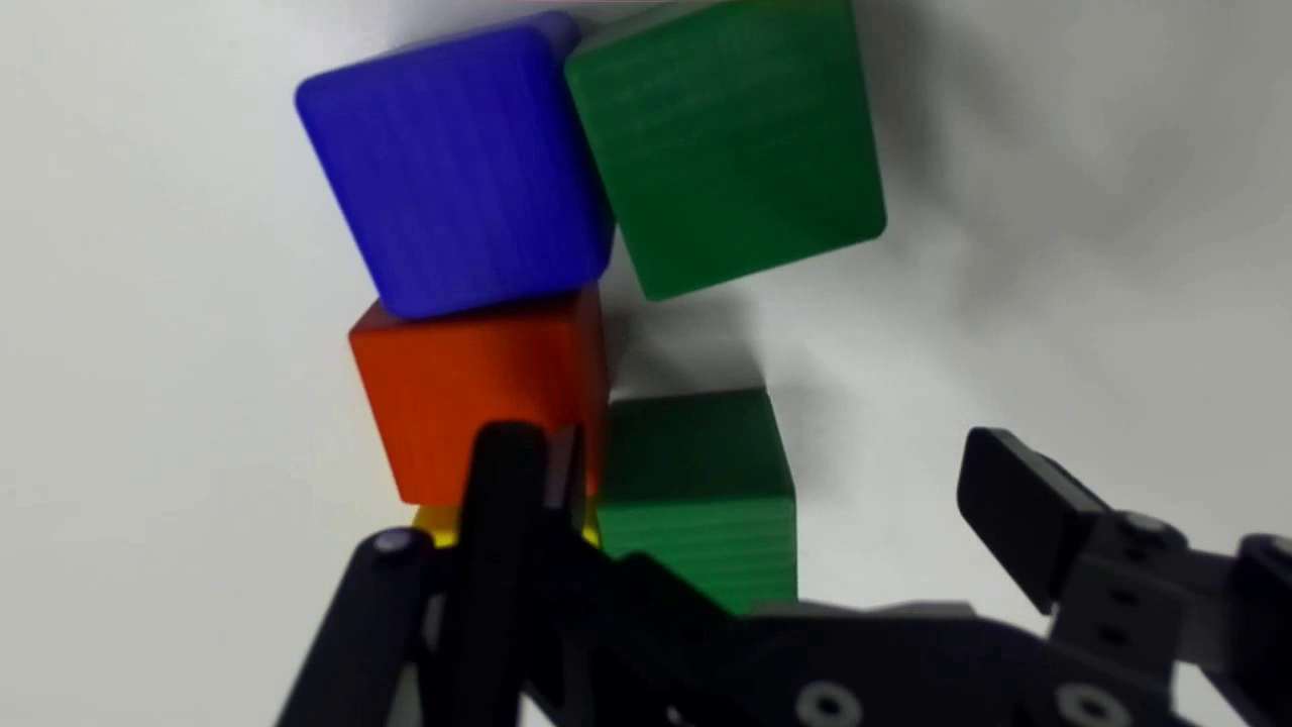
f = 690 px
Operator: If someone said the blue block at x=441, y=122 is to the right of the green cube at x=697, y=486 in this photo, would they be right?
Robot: No.
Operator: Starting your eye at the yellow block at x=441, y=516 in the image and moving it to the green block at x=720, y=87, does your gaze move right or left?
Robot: Right.
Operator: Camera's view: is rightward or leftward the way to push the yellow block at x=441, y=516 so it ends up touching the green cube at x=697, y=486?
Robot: Rightward.
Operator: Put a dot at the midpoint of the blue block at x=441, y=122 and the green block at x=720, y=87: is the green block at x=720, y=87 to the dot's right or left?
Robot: Right.
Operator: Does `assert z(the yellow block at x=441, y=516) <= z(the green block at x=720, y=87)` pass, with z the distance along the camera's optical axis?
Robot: No.
